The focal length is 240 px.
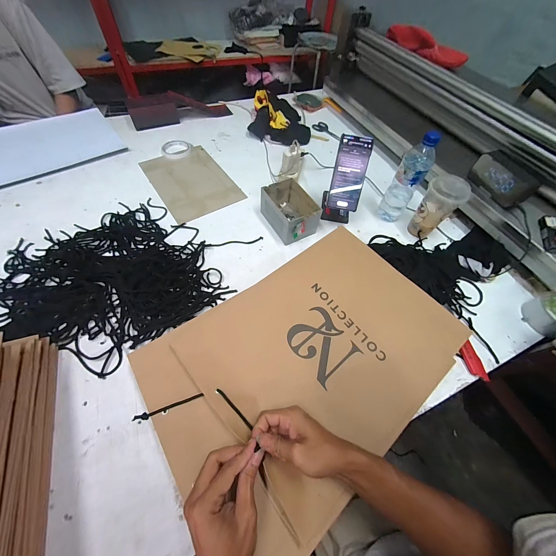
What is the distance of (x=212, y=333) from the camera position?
0.429 m

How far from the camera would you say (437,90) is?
76.1 centimetres

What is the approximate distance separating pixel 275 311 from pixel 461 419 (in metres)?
1.081

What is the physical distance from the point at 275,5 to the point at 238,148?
4.315 feet

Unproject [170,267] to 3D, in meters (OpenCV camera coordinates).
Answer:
(-0.231, -0.022, 0.525)

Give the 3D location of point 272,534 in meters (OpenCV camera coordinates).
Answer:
(-0.007, 0.330, 0.313)

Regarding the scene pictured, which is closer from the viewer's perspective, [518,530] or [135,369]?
[518,530]

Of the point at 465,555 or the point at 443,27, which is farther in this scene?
the point at 443,27

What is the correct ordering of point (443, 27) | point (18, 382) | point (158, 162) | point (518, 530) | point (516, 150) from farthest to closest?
point (443, 27) > point (158, 162) > point (516, 150) > point (18, 382) > point (518, 530)

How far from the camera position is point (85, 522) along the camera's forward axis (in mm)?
338

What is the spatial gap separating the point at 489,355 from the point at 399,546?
0.372 metres

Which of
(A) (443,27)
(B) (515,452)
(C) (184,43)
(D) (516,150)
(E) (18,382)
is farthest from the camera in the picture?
(C) (184,43)

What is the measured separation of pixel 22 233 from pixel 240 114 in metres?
0.796

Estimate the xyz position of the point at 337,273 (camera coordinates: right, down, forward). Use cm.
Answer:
(12.1, -1.0, 50.0)

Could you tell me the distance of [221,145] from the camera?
83.4 centimetres

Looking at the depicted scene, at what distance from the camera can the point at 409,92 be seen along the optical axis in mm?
838

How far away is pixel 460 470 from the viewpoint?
95.5cm

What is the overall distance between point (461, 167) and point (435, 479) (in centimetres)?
113.3

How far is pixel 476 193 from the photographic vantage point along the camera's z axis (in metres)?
0.651

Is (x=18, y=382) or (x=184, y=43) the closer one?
(x=18, y=382)

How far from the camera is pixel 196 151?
2.622 feet

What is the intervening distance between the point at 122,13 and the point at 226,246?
1.677 m

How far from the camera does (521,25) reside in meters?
0.846
